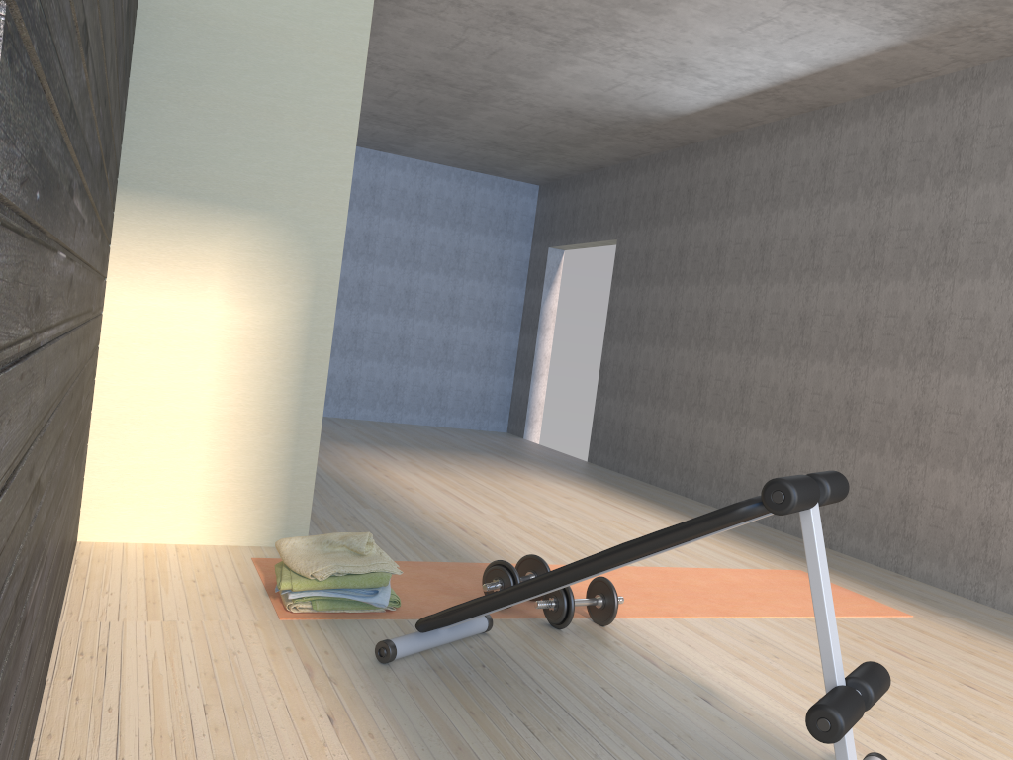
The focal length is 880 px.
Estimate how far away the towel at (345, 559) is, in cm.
306.9
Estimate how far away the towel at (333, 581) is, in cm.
304.6
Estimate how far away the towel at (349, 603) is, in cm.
309.0
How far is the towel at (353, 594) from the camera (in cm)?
306.6
